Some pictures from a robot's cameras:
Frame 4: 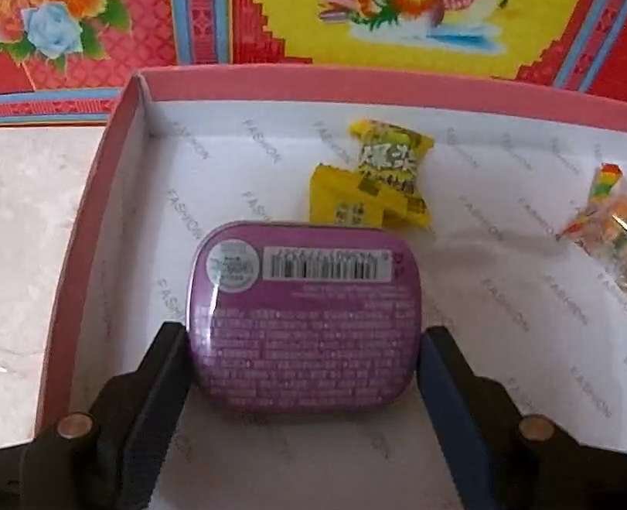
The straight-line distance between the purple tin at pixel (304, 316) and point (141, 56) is 112 mm.
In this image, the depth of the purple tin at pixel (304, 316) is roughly 111 mm.
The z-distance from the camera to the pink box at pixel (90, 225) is 121 mm.
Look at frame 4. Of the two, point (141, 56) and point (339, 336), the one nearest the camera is point (339, 336).
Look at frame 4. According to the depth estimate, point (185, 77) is 150 mm from the camera.
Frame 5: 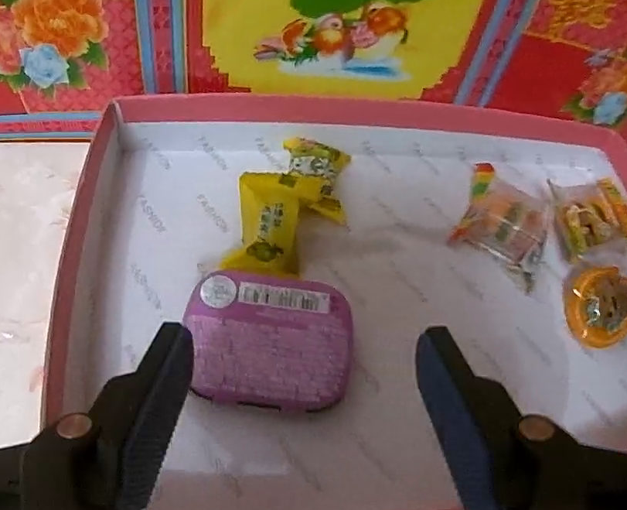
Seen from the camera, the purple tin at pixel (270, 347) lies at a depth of 155 mm.
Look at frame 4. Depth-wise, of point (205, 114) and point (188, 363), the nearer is point (188, 363).
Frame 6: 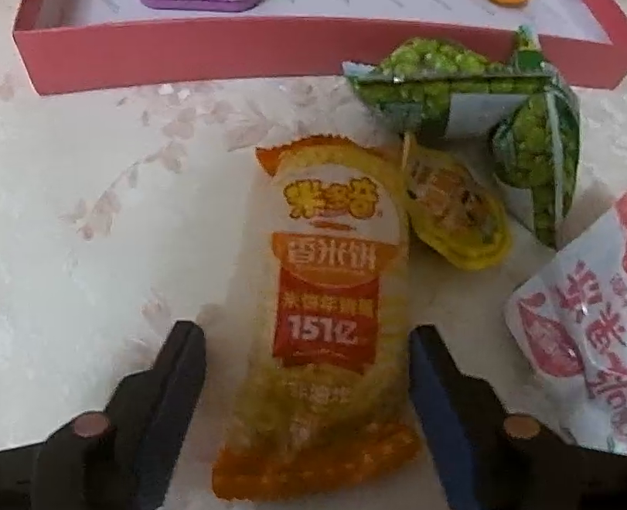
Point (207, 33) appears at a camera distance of 144 mm.
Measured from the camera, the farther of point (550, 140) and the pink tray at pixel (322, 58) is the pink tray at pixel (322, 58).
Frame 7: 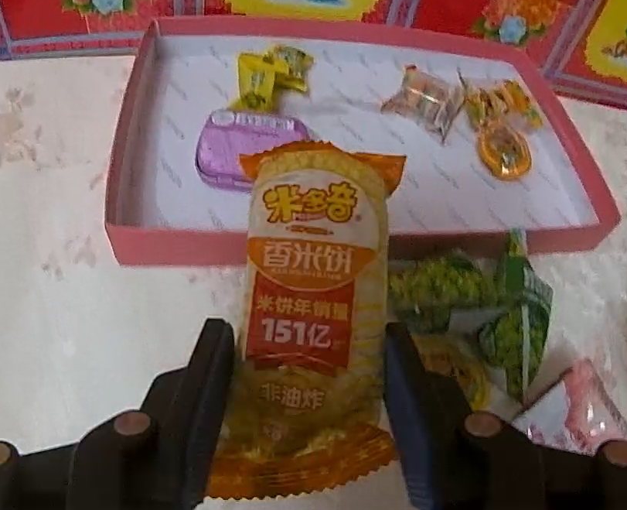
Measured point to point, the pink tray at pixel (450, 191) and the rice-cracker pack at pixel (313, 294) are 179 mm apart.
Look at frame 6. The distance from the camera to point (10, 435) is 107 mm.
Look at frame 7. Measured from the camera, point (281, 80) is 277 mm away.
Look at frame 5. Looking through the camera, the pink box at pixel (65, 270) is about 145 mm away.
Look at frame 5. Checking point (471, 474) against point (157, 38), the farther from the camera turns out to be point (157, 38).
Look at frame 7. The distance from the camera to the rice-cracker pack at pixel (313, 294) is 116 mm.
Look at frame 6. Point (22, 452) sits 71 mm from the camera.
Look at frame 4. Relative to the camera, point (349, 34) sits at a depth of 149 mm.
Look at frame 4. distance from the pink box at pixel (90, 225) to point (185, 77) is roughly 63 mm
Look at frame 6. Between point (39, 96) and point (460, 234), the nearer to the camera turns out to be point (460, 234).
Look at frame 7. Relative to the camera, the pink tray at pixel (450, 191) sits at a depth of 269 mm.
